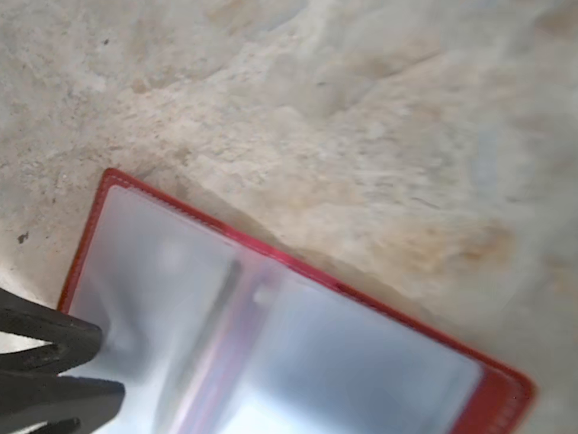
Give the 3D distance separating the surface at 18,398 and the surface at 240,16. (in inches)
The vector from the surface at 18,398 to the surface at 240,16 has a length of 6 inches.

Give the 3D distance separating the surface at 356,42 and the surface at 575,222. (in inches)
The vector from the surface at 356,42 to the surface at 575,222 has a length of 3 inches.

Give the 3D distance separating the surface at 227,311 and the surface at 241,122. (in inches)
The vector from the surface at 227,311 to the surface at 241,122 has a length of 3 inches.

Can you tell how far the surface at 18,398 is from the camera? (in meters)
Looking through the camera, the surface at 18,398 is about 0.09 meters away.

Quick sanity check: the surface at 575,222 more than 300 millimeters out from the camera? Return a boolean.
False

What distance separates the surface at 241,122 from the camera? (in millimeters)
The surface at 241,122 appears at a camera distance of 157 millimeters.

